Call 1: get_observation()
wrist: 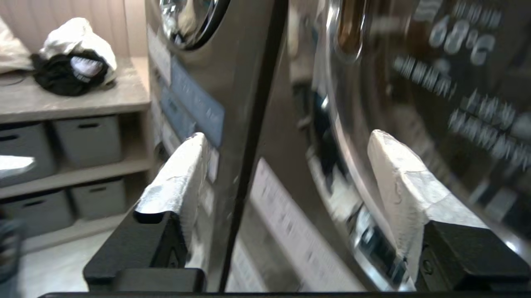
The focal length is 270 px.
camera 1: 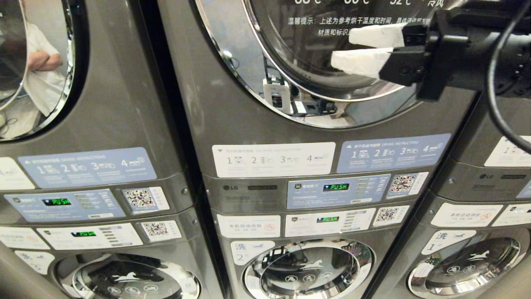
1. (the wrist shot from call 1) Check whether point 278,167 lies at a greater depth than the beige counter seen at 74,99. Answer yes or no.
no
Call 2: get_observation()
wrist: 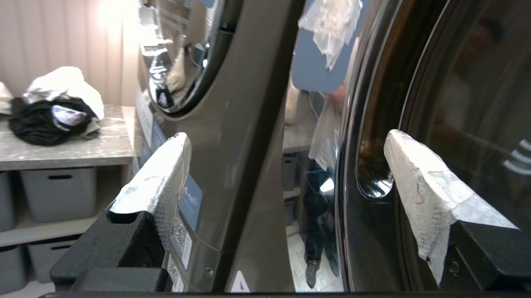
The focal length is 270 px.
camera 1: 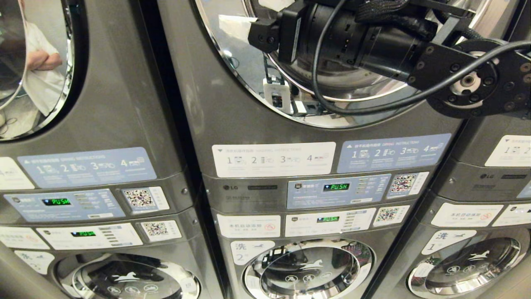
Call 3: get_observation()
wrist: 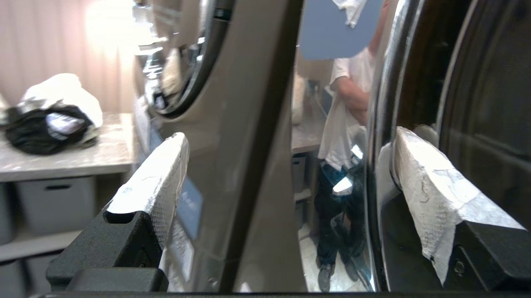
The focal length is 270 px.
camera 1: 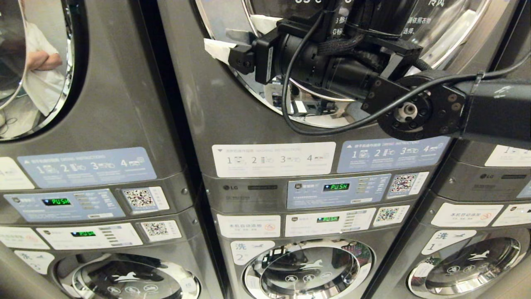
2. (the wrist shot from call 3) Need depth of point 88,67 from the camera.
1263 millimeters
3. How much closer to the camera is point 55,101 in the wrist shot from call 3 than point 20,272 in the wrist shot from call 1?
336 millimeters
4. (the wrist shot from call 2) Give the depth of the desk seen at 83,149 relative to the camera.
1039 millimeters
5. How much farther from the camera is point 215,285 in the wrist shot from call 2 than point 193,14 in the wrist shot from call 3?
130 millimeters
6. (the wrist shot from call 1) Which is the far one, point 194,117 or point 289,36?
point 194,117
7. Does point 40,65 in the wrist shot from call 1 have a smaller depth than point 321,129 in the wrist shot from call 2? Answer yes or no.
no
